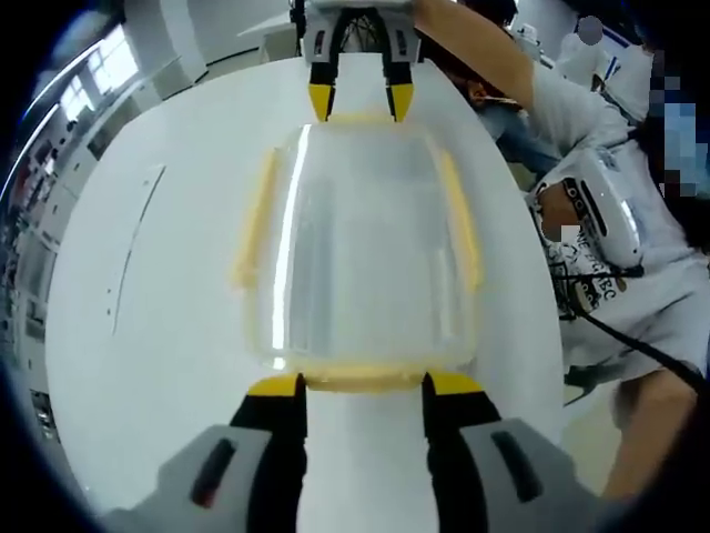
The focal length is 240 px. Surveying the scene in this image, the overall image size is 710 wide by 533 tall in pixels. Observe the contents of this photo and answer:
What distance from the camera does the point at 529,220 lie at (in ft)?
0.765

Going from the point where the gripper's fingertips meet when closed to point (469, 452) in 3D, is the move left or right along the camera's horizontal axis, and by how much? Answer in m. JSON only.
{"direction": "right", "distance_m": 0.033}

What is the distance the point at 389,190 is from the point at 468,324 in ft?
0.516

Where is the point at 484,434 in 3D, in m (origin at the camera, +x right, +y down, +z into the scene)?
(0.037, 0.051, 0.049)

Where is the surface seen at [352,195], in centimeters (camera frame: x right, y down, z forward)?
(-0.8, -7.3, 23.8)

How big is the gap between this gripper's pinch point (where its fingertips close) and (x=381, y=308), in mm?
75

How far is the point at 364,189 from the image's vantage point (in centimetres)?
24.1

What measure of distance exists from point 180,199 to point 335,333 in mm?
283

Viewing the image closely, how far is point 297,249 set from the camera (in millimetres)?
215

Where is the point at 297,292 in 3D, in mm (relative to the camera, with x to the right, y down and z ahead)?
(-55, 24, 200)

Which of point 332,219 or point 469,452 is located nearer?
point 469,452

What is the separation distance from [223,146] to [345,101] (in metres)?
0.210

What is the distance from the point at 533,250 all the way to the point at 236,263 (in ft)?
1.064

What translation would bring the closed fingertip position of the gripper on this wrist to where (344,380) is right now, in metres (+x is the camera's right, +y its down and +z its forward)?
(-0.005, 0.007, -0.018)

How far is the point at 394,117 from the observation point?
0.187m

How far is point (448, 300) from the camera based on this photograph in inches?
7.78

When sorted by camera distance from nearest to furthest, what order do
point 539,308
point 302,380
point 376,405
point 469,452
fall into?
1. point 469,452
2. point 302,380
3. point 376,405
4. point 539,308

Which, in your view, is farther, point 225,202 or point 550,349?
point 225,202

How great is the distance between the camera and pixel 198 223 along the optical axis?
0.757ft

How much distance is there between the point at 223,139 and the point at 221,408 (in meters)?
0.374

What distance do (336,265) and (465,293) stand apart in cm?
12.1

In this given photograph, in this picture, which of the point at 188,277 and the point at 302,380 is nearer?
the point at 302,380

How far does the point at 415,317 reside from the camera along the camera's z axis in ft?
0.631

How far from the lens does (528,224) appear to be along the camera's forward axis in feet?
0.756

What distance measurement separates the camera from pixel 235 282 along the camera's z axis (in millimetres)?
204

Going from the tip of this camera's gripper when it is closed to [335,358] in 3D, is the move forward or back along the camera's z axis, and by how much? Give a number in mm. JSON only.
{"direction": "forward", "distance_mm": 55}

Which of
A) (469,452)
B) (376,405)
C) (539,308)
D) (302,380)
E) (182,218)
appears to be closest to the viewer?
(469,452)
